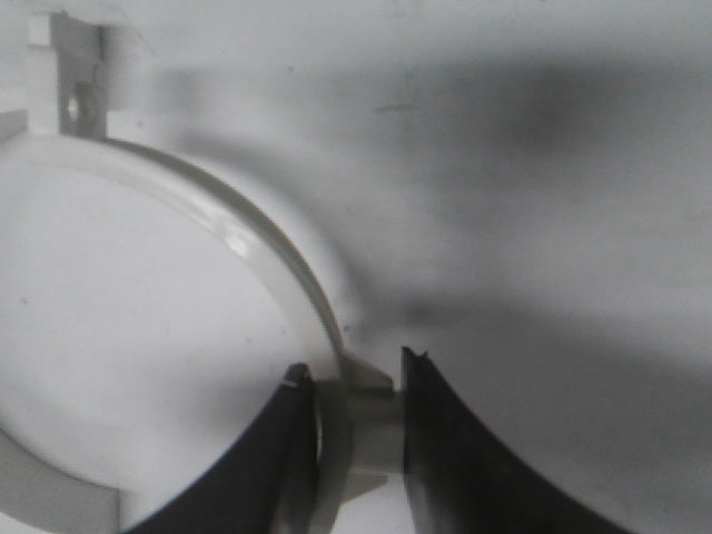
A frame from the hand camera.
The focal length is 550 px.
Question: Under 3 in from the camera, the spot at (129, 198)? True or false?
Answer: False.

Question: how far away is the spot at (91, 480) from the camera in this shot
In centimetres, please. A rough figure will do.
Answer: 16

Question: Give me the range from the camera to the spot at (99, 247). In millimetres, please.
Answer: 153

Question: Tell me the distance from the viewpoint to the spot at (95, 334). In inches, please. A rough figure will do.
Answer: 6

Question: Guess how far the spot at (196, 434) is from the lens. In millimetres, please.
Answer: 159

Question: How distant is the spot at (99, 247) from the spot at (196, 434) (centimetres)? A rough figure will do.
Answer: 6

